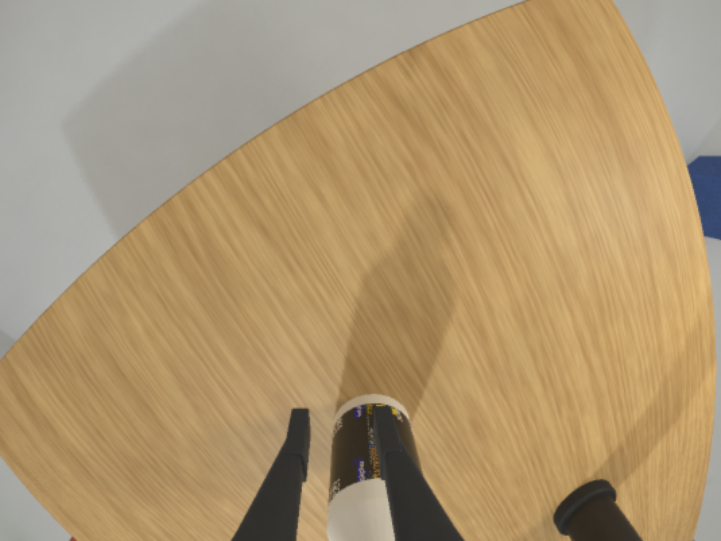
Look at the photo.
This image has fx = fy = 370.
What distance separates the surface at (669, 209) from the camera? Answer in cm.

28.5

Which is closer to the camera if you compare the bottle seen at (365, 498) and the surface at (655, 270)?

bottle seen at (365, 498)

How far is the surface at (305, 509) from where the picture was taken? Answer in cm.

34.2

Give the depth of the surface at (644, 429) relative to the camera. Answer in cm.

34.2

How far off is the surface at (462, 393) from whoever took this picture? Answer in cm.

31.5

